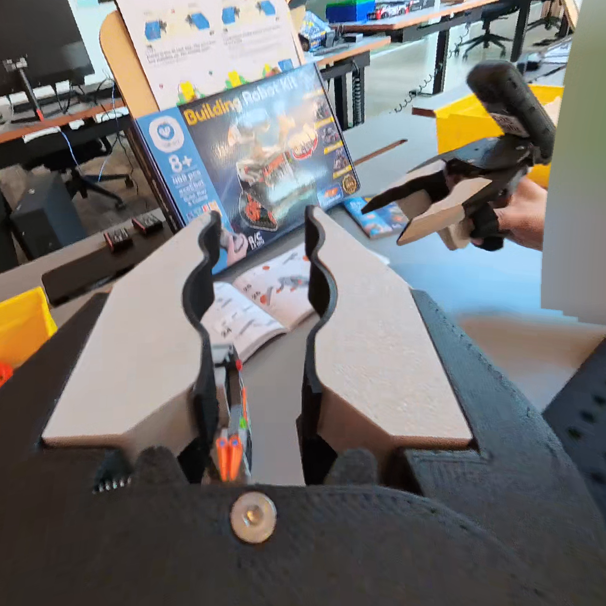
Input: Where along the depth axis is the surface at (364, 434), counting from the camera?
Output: It's roughly 7 cm from the lens.
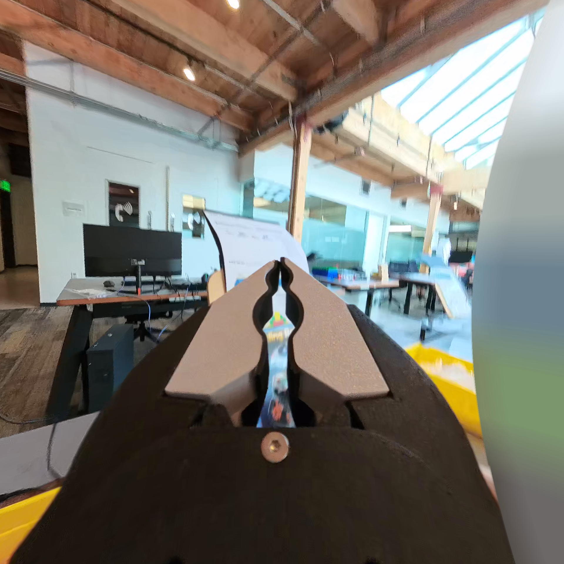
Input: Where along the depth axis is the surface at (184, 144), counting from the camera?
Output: It's roughly 418 cm from the lens.
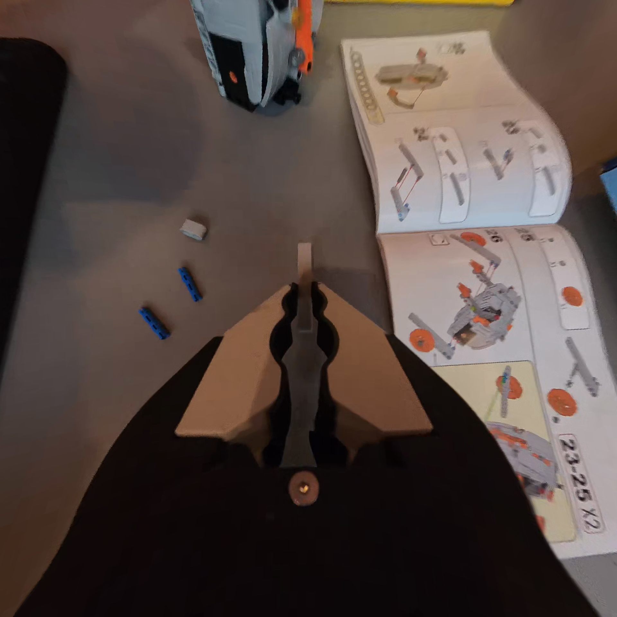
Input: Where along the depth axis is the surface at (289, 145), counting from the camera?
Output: It's roughly 19 cm from the lens.
